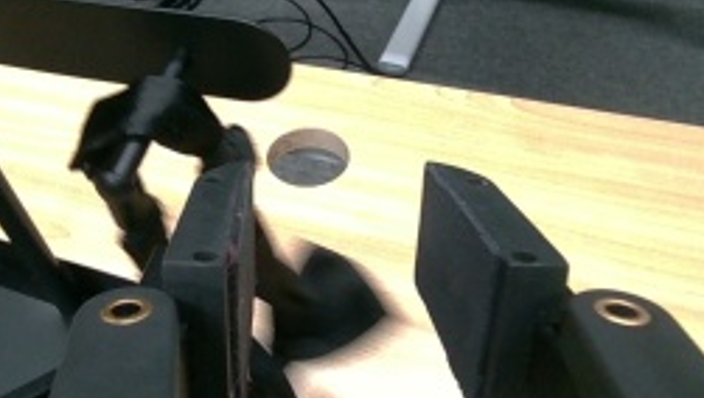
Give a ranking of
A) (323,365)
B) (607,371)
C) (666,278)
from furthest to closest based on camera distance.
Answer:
(666,278), (323,365), (607,371)

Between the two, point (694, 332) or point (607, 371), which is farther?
point (694, 332)

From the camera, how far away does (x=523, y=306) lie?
77mm

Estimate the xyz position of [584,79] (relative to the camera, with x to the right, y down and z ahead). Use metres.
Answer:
(0.522, -0.271, 1.439)

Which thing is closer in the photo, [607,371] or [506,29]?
[607,371]

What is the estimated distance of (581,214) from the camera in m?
0.34

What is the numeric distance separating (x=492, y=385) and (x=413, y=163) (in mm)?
287

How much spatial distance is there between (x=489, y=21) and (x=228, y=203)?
1.60 metres

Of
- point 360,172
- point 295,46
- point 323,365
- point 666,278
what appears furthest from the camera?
point 295,46

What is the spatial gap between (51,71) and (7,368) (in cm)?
18.6

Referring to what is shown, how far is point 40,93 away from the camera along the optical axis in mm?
403

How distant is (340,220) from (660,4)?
5.268 feet

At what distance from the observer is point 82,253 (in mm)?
320

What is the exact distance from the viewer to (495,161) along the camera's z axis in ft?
1.20

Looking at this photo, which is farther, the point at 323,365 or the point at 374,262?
the point at 374,262

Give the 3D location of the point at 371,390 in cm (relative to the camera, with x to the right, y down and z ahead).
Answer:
(0.8, 8.5, 27.4)

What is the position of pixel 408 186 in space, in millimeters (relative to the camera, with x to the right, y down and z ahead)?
(31, -7, 353)

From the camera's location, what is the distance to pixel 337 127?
382 mm

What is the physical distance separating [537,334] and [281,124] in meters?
0.32

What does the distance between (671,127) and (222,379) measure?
15.00 inches

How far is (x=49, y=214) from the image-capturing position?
0.34 m

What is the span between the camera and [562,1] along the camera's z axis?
1.64m

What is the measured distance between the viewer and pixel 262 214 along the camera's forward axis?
33.6cm
